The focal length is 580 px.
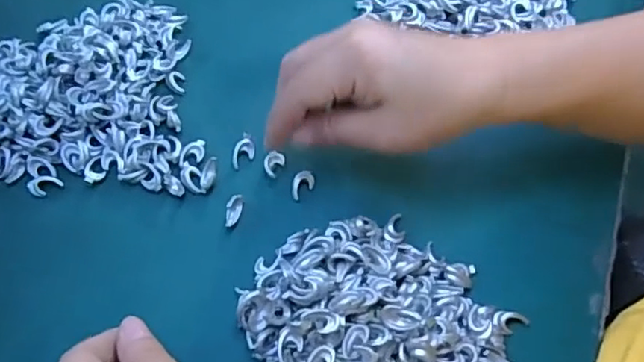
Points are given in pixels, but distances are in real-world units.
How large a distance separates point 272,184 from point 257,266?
5.3cm

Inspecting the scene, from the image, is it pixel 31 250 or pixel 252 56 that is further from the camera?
pixel 252 56

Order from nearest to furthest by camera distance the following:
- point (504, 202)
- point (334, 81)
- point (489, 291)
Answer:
point (334, 81), point (489, 291), point (504, 202)

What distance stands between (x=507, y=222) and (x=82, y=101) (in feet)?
0.88

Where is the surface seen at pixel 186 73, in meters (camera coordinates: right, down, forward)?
(-0.091, -0.072, 0.387)

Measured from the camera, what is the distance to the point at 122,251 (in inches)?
12.89

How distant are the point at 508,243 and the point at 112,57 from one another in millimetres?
269

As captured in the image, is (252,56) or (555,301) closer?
(555,301)

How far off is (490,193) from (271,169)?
5.32 inches

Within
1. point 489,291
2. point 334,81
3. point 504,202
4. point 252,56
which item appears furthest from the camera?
point 252,56

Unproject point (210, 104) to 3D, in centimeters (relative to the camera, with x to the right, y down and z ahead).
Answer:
(-7.3, -5.0, 37.4)

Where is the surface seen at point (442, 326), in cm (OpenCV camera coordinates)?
(5.9, 7.2, 28.7)

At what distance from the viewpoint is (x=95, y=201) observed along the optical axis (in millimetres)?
337

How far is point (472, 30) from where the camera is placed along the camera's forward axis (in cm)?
38.8

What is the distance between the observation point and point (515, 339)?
1.000 ft

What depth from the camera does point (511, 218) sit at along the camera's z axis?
0.34 m

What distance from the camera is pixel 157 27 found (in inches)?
15.65

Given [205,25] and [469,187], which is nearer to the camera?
[469,187]

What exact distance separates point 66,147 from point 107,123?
0.093 ft

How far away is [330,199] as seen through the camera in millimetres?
343

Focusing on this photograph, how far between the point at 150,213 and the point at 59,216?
0.05 meters

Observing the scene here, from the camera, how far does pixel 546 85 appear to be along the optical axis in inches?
11.36

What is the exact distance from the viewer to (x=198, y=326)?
1.013 feet
